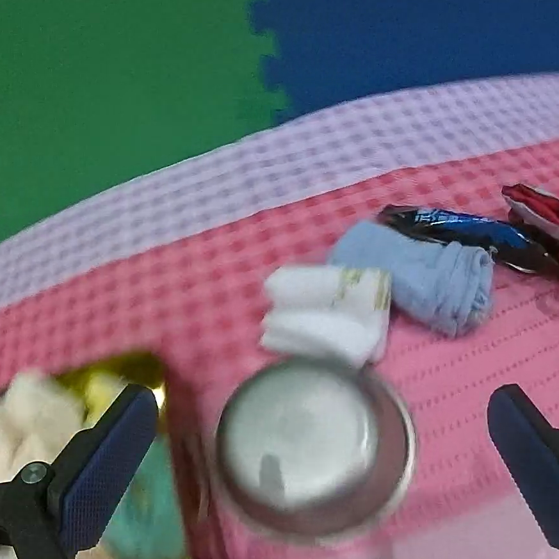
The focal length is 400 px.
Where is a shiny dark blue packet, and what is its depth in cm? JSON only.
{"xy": [459, 226], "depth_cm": 28.5}
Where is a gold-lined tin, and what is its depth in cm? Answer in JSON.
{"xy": [174, 453], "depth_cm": 19.2}
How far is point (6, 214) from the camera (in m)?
0.405
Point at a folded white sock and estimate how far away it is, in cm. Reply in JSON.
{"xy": [325, 316], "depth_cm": 24.2}
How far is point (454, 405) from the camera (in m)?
0.233
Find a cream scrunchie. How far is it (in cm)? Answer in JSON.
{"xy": [24, 427], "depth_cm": 18.2}
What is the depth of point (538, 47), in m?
0.459
